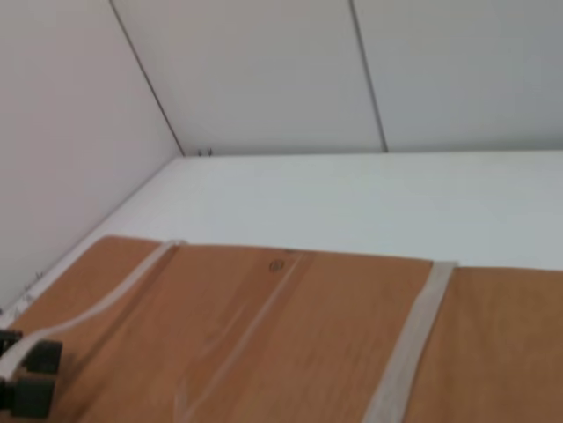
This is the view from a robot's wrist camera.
Question: Say the depth of the surface at 88,108. Report lengths in inches.
Answer: 33.9 inches

Question: the depth at the surface at 332,289 (inches)?
Answer: 20.7 inches

Question: I'm trying to figure out if the surface at 408,335 or the surface at 136,363 is closer to the camera. Which?
Answer: the surface at 408,335

Question: How far does the box at 264,335 lie from the point of view of this shot (inches)?
Answer: 19.7 inches

Question: Relative to the camera, is the surface at 426,93 nearer than the surface at 538,223? Return a boolean.
Answer: false

Question: Give me the range from the camera to the surface at 360,137. Report lengths in inches.
Answer: 30.7 inches

Question: how far apart the box at 264,335 and the surface at 136,363
Report lengths in inches.
Answer: 5.2 inches

